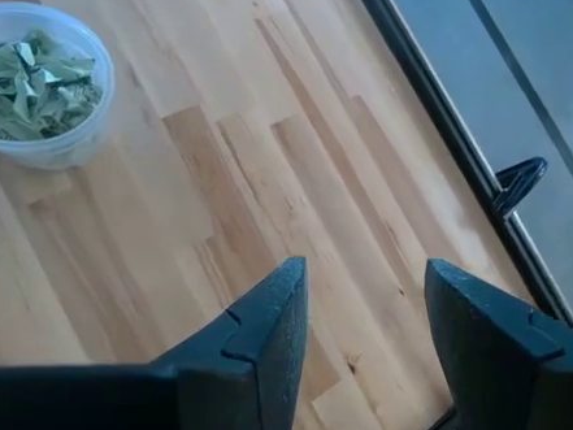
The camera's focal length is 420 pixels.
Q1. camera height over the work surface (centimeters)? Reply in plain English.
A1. It's 38.4 cm up.

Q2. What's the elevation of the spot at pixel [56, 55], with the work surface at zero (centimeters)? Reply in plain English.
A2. It's 5.9 cm up.

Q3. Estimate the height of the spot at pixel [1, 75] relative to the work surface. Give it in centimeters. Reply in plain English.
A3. It's 6.4 cm up.

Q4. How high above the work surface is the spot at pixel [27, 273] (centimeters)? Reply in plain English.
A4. Its height is 0.0 cm.

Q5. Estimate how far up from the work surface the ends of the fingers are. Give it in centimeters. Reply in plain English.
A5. I'd estimate 28.5 cm.

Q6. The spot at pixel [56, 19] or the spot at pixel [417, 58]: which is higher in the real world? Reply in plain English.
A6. It's the spot at pixel [56, 19].

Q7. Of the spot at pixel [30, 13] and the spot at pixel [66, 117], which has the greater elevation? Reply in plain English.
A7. The spot at pixel [30, 13] is higher.

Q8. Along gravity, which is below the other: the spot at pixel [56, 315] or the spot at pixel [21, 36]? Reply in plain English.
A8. The spot at pixel [56, 315] is lower.

